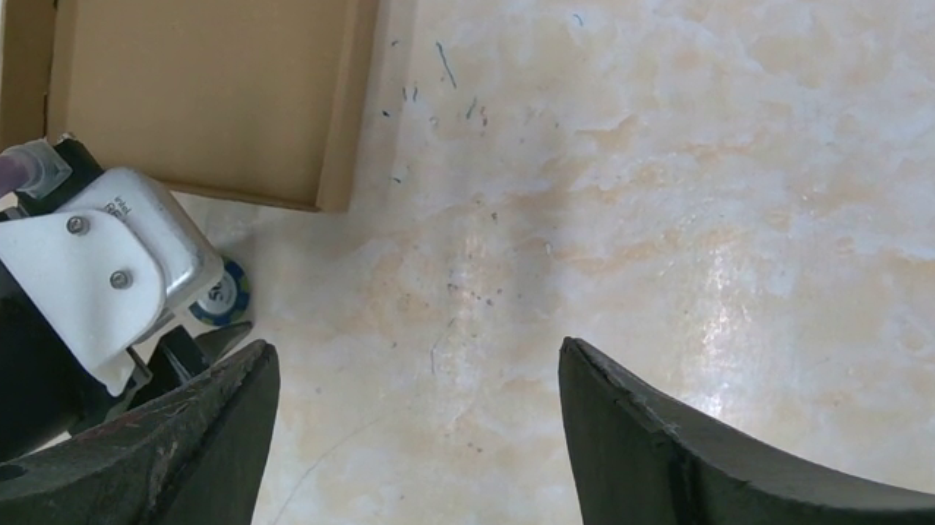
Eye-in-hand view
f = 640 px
Against the box at (x=186, y=40), is the blue poker chip down or up in the picture?
down
Which way should the gripper move sideways to line up with the blue poker chip, left or right?
left
Are the robot's fingers to the right of the box at (x=186, y=40)? Return a boolean.
True
